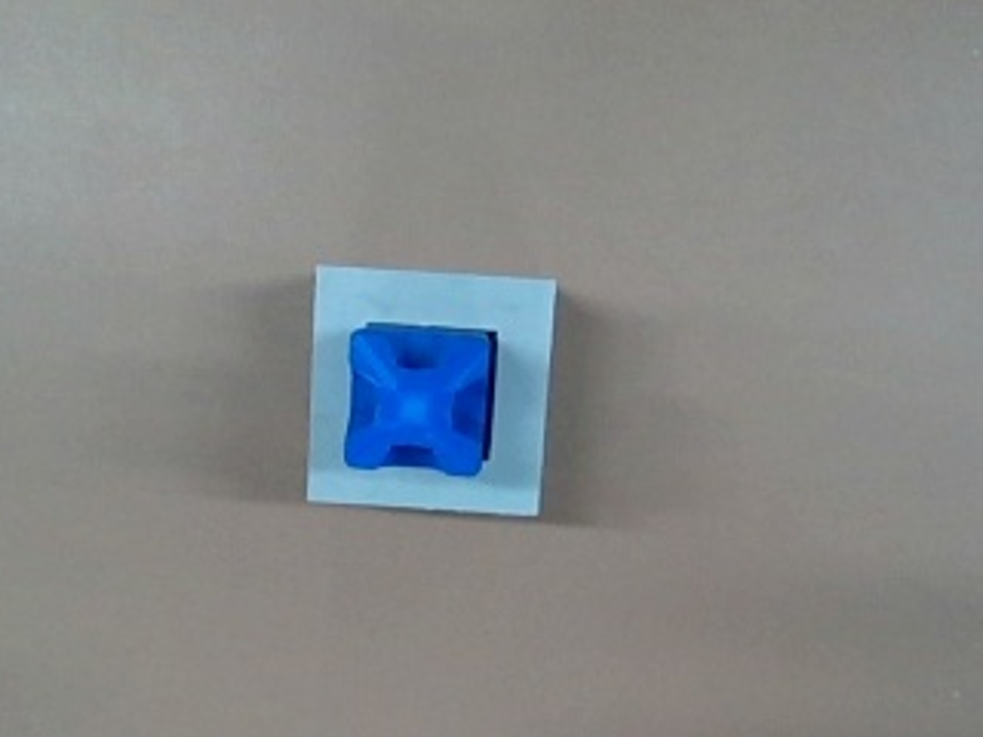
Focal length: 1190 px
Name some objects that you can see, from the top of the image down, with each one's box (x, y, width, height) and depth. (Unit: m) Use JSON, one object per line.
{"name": "light blue square box", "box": [307, 267, 249, 249], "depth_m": 0.442}
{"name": "blue plastic block", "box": [344, 322, 151, 157], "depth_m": 0.400}

